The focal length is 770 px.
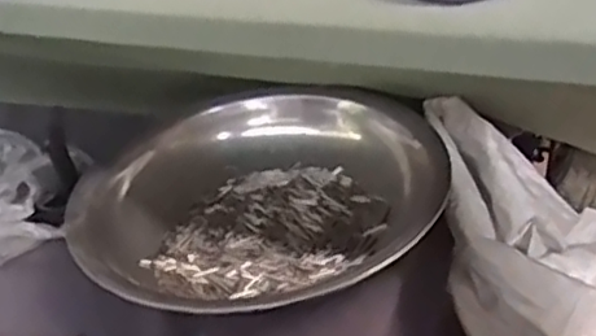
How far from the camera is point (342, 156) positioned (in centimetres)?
61.1

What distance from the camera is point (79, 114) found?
2.547ft

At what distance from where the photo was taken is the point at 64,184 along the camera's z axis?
23.10 inches

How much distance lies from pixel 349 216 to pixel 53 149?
21.9 cm

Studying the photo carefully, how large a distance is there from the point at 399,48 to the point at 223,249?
0.700 ft

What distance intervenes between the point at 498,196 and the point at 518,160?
0.110 ft

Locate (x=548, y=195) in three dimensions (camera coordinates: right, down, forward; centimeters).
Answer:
(20.9, 2.3, 62.4)

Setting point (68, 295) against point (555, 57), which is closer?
point (555, 57)

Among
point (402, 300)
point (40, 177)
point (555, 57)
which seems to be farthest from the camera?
point (40, 177)

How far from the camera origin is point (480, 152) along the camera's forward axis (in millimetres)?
611

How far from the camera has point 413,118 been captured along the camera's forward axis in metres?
0.585

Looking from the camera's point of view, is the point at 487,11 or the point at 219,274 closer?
the point at 487,11

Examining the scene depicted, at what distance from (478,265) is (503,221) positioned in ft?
0.187

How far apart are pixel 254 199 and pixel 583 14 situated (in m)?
0.295

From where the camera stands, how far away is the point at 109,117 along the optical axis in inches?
30.89

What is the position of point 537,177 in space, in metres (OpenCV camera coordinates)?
(0.196, 0.007, 0.615)

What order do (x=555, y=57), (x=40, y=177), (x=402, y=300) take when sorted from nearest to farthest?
(x=555, y=57) → (x=402, y=300) → (x=40, y=177)

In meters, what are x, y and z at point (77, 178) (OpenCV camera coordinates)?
(-0.163, 0.008, 0.593)

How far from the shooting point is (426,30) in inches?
16.76

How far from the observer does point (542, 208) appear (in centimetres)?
63.3

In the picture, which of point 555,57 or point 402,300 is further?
point 402,300

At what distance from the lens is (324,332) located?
48.4cm

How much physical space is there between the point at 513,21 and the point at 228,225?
27.2 cm
